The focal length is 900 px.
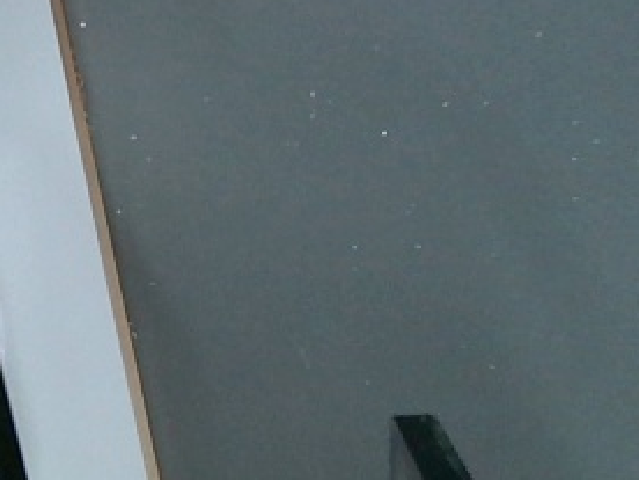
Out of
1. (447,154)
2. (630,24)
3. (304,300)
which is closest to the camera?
(630,24)

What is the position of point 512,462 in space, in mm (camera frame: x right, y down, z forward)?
(70, 81, 356)

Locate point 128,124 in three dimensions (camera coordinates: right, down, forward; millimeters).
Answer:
(-73, -44, 338)

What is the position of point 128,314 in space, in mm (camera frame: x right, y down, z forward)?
(-77, 30, 361)

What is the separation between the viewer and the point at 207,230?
34.6cm

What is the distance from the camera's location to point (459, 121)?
1.055ft

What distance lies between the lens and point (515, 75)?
0.315m

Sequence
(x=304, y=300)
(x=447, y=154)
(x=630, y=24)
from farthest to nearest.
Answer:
(x=304, y=300), (x=447, y=154), (x=630, y=24)

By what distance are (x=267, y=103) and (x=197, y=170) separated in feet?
0.124

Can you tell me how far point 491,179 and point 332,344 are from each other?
8.6 centimetres

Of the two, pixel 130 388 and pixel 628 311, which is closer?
pixel 628 311

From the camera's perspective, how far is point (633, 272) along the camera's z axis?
1.080 ft

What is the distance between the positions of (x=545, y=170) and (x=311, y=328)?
103 millimetres

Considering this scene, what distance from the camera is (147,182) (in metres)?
0.343

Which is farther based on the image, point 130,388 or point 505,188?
point 130,388

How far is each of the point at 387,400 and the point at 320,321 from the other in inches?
1.53

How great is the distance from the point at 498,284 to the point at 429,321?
29mm

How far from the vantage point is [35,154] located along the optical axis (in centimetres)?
29.4

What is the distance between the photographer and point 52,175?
30.5 cm

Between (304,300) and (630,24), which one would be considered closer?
(630,24)

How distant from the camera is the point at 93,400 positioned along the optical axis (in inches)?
12.73

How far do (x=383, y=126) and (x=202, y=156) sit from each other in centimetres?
6.8

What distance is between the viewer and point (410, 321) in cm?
34.5
